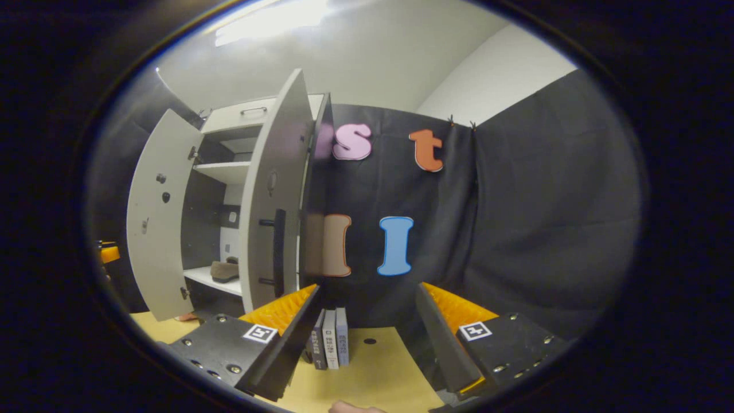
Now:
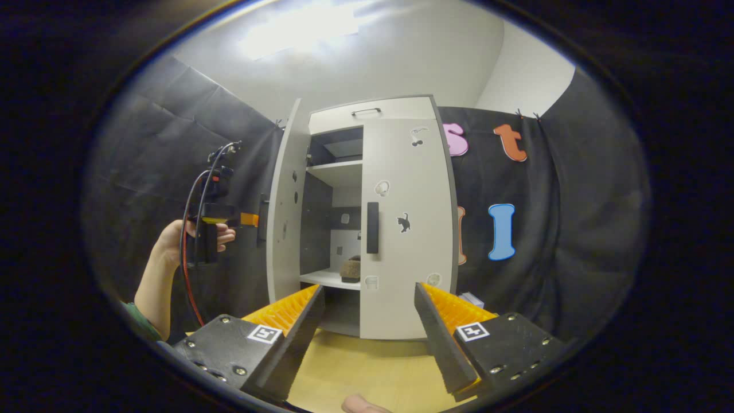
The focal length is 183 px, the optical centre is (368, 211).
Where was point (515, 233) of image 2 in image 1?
[412, 248]
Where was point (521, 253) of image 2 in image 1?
[419, 271]
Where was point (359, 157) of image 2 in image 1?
[250, 156]
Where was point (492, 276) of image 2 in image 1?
[383, 292]
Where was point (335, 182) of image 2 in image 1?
[228, 179]
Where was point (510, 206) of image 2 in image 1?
[408, 220]
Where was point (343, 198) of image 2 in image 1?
[234, 195]
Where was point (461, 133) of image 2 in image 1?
[368, 135]
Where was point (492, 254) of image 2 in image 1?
[381, 269]
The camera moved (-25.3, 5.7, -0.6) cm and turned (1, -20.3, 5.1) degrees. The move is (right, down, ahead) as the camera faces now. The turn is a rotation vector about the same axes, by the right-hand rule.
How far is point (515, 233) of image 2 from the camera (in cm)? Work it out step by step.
Same point in image 1: (412, 248)
Lens distortion: too large to triangulate
Depth by eye ≈ 73.6 cm
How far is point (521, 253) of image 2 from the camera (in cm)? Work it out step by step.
Same point in image 1: (419, 271)
Lens distortion: too large to triangulate
Depth by eye ≈ 71.1 cm
